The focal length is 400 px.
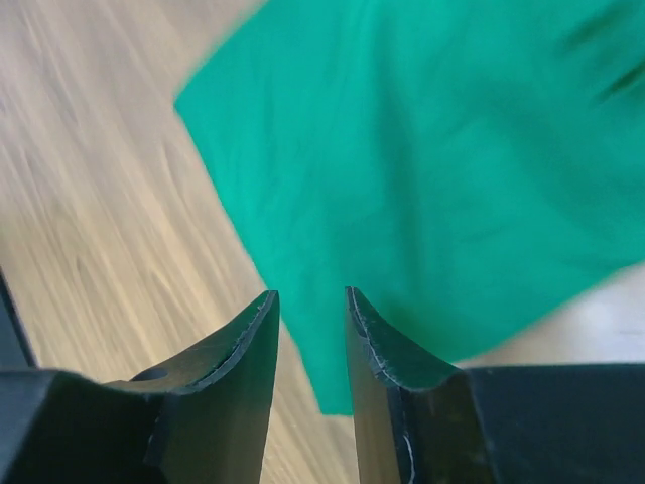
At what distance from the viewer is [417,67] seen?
18.7 cm

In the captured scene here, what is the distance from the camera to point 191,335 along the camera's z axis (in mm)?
273

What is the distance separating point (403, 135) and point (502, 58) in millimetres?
52

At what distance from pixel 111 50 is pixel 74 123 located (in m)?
0.070

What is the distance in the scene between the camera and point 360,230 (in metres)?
0.207

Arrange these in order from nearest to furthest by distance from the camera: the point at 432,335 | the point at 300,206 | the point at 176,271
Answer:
the point at 432,335 → the point at 300,206 → the point at 176,271

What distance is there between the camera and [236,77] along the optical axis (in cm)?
23.9

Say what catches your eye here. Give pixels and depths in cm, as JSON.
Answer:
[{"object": "green cloth", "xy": [433, 171], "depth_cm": 19.1}]

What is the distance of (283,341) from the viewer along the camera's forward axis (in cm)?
23.8

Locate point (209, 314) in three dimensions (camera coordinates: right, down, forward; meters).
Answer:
(-0.077, 0.046, 0.265)

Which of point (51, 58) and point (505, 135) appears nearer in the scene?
point (505, 135)

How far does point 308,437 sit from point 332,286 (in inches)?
3.66

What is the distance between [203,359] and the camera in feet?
0.272

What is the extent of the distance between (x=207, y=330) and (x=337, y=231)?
12.0 centimetres

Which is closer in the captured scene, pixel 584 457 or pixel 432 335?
pixel 584 457

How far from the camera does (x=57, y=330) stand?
0.347 m

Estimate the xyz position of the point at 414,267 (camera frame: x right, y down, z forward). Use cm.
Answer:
(4.4, 1.1, 19.7)

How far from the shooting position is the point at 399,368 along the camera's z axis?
0.076 m
